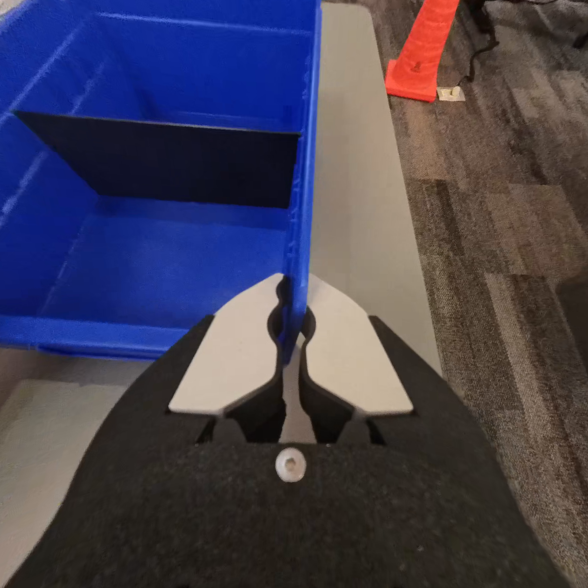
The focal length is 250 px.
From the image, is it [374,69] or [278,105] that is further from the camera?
[374,69]

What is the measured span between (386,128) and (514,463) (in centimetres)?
101.5

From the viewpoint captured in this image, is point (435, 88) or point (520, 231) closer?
point (520, 231)

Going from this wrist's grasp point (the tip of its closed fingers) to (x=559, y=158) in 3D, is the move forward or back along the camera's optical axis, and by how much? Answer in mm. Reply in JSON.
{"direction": "forward", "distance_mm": 1115}

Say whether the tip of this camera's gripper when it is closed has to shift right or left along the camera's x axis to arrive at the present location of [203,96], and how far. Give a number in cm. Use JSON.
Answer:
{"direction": "left", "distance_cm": 9.8}

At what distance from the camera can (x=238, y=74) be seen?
25.1 cm

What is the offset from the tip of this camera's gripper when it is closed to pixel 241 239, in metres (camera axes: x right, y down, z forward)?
(-0.046, -0.040, 0.078)

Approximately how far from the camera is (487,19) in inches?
67.76

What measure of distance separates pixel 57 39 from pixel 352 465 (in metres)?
0.34

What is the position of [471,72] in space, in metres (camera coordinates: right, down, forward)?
(1.073, -1.342, 1.494)

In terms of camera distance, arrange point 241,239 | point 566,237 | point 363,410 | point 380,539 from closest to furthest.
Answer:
point 380,539, point 363,410, point 241,239, point 566,237

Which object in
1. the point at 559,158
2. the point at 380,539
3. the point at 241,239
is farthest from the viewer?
the point at 559,158

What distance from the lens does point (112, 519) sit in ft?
0.14

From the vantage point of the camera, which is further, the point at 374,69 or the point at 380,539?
the point at 374,69

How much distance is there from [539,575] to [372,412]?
34mm

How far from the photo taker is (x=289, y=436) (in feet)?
0.55

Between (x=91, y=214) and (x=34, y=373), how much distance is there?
138 millimetres

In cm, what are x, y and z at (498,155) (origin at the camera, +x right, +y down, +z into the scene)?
(104.2, -70.7, 125.5)

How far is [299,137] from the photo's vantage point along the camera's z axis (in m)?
0.17

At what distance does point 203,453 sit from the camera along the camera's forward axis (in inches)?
2.00

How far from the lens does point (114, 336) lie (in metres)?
0.13

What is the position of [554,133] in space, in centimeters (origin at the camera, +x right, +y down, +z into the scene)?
(140.5, -86.2, 133.0)

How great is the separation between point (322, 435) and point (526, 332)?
1.12 meters

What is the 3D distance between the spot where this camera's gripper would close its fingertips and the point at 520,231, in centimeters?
138.7

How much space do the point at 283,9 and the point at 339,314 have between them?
27.9 centimetres

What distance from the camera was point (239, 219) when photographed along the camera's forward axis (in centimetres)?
22.9

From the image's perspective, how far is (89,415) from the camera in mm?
168
